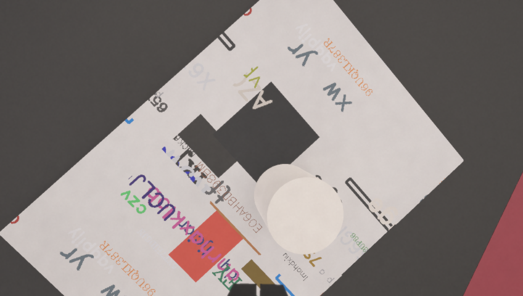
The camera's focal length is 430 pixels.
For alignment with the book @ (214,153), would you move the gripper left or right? My answer: left.
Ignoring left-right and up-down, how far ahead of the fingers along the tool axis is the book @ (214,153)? Still 14.2 centimetres.
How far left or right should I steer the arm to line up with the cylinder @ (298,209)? It comes to 1.6 centimetres to the right.
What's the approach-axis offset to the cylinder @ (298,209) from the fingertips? Roughly 9.4 centimetres ahead of the tips.
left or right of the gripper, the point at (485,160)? Right for the point at (485,160).
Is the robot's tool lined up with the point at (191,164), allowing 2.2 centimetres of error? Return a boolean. False
